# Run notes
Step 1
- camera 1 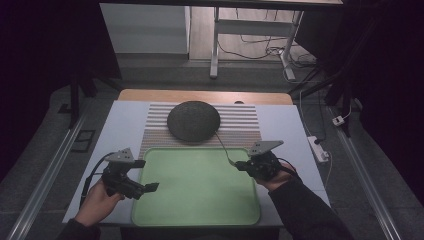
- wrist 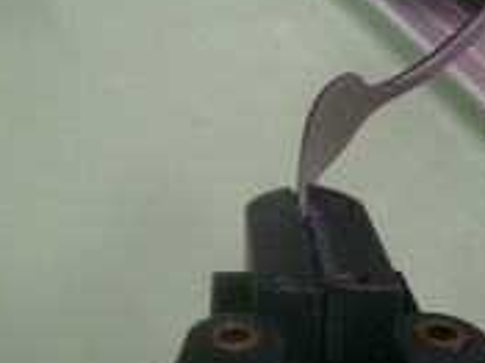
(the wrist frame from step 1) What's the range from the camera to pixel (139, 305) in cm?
20.0 centimetres.
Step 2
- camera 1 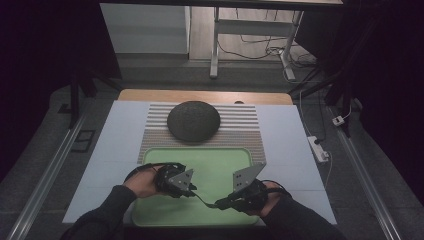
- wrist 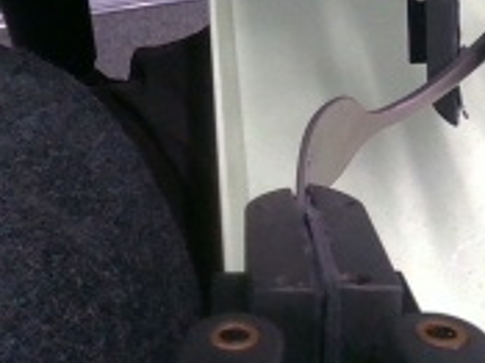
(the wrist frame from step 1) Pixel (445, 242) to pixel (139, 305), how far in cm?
10.6 centimetres.
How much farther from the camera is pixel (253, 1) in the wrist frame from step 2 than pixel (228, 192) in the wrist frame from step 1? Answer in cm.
7.1 centimetres.
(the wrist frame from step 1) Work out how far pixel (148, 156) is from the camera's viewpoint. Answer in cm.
23.0 centimetres.
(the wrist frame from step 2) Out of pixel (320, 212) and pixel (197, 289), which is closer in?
Pixel (320, 212).
